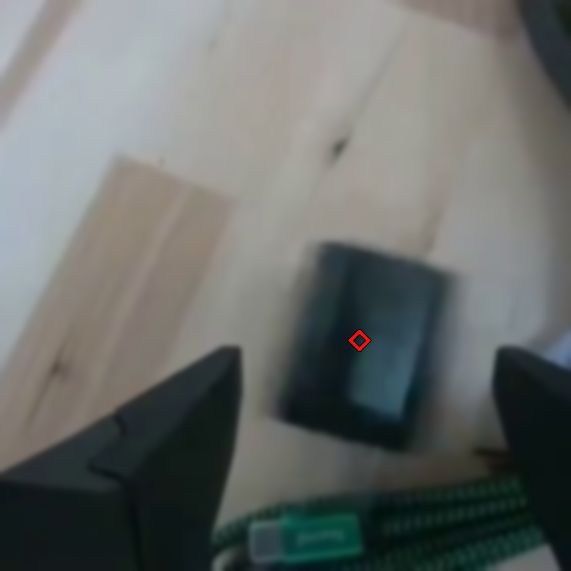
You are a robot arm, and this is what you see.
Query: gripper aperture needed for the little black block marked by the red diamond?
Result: To fit around the little black block marked by the red diamond, the fingers should spread 3.7 cm.
